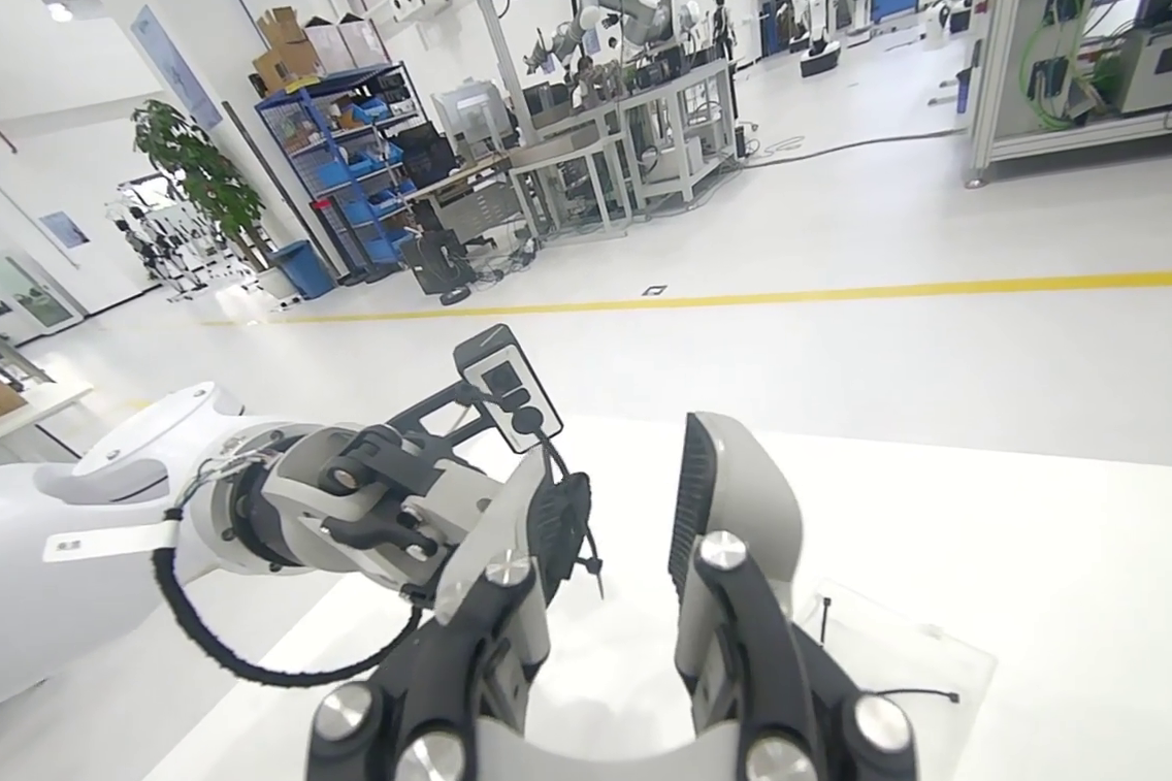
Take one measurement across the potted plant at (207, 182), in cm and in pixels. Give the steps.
Actual span ≈ 52.8 cm
Opposite edges: (189, 201), (230, 160)
Apparent span = √((230 − 189)² + (201 − 160)²) = 58 px
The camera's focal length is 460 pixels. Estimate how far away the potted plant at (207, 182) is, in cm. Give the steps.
Distance from the camera = focal length × actual span ÷ apparent span = 460 × 52.8 ÷ 58 = 418.8 cm
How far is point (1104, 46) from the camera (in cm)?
202.6
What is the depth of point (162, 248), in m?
4.881
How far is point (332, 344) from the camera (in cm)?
351.1
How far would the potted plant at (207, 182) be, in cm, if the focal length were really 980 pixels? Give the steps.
Distance from the camera = focal length × actual span ÷ apparent span = 980 × 52.8 ÷ 58 = 892.1 cm
